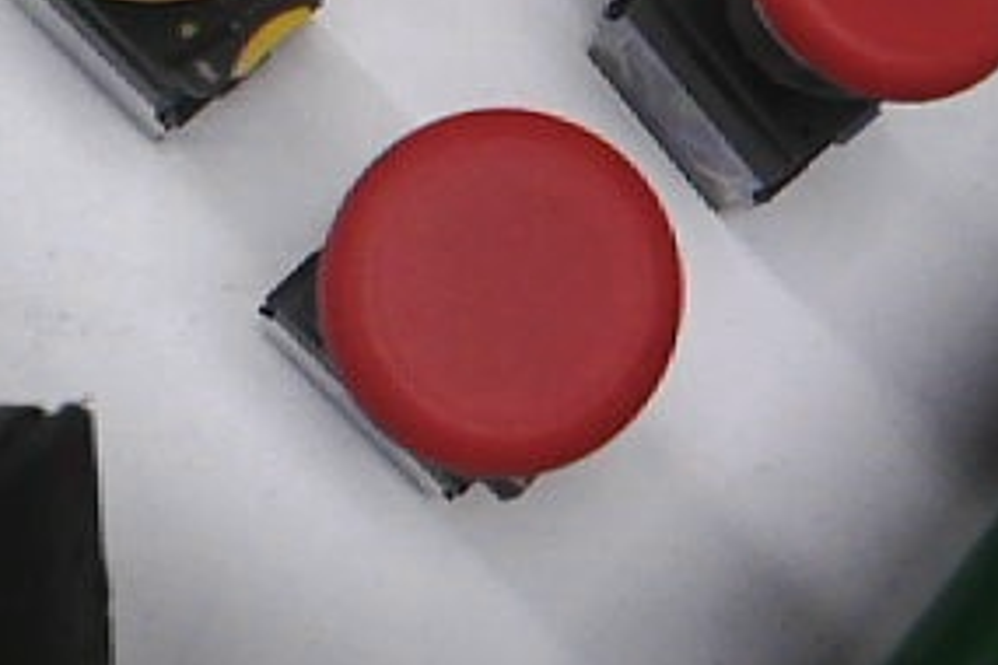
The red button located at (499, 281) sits 17.8 centimetres from the camera.
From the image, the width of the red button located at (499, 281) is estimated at 3.8 centimetres.
